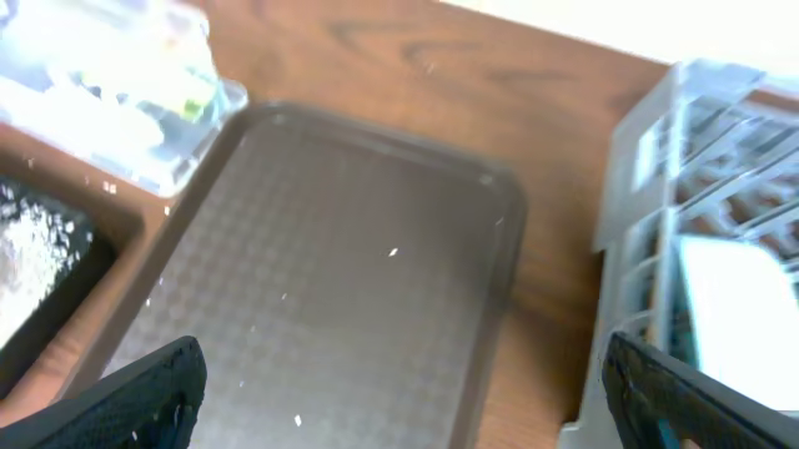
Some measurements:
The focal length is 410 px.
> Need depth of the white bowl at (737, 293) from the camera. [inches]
9.2 inches
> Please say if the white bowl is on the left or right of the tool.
right
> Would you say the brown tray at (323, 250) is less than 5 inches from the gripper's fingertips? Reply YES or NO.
NO
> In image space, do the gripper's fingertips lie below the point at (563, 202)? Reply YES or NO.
YES
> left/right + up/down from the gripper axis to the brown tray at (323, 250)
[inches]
2.6 inches left / 4.0 inches down
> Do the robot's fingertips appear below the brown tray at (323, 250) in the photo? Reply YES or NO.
YES
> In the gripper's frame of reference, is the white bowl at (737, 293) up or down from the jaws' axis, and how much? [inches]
2.5 inches down
